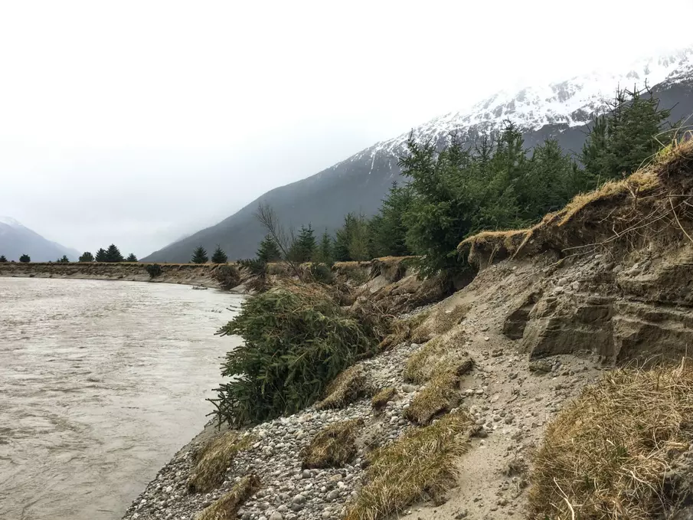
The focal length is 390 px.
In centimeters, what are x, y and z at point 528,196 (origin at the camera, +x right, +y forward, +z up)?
(1125, 2431, 392)

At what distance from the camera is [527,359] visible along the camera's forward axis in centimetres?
688

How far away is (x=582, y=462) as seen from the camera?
3466 millimetres

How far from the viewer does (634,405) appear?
3.81m

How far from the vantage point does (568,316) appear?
6.43m

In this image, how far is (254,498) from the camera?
5.60 metres

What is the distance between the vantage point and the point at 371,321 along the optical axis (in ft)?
44.9

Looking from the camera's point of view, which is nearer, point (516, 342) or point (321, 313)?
point (516, 342)

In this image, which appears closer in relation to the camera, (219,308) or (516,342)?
(516,342)

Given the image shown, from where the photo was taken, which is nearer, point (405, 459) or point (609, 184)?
point (405, 459)

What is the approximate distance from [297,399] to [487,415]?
16.7 feet

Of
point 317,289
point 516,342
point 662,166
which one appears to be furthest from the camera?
point 317,289

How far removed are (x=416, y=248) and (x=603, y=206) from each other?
11.0 metres

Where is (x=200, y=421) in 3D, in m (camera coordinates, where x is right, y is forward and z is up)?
(-3.99, 10.53, -4.41)

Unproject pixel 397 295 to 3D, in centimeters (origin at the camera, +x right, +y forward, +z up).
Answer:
(268, 2048, -189)

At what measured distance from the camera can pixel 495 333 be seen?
855 centimetres

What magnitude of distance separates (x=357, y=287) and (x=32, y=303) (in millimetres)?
28599

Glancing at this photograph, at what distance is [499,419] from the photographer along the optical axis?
5554 millimetres

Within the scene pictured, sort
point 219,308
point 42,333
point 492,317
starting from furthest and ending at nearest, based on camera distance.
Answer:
point 219,308 > point 42,333 > point 492,317

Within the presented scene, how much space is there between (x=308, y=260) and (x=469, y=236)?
41438 mm

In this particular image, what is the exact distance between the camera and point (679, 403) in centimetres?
349

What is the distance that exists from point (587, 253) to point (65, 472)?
11.1m

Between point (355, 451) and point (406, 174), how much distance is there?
46.7 feet
